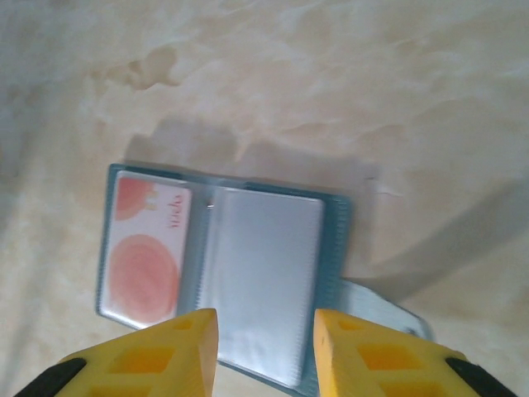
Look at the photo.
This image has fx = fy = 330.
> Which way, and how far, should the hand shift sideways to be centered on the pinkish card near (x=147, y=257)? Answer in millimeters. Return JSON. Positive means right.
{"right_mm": -71}
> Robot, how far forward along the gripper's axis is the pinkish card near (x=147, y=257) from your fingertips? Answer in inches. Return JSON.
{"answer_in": 3.7}
